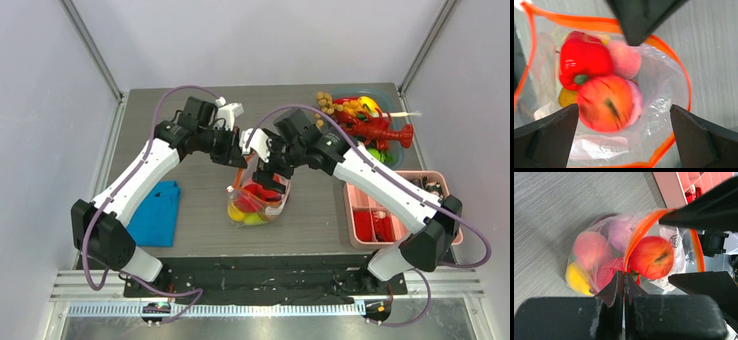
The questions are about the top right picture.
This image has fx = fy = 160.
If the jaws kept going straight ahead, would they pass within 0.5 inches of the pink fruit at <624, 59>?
no

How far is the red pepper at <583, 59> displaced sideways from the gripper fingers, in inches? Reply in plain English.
Around 1.9 inches to the left.

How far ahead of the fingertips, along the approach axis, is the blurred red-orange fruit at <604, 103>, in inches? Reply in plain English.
I'd say 0.2 inches.

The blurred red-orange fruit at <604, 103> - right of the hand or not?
no

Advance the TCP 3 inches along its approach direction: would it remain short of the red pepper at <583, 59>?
no

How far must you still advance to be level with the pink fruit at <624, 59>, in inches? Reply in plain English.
That'd be 4.4 inches.

